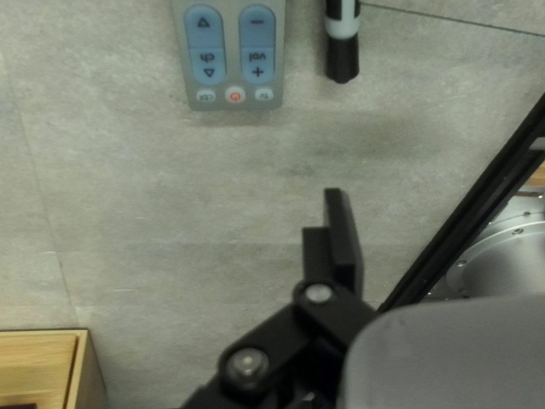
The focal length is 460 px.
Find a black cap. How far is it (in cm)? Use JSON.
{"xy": [342, 48], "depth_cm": 22.1}
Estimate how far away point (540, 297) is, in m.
0.083
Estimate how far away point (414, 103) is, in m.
0.273
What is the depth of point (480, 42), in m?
0.246
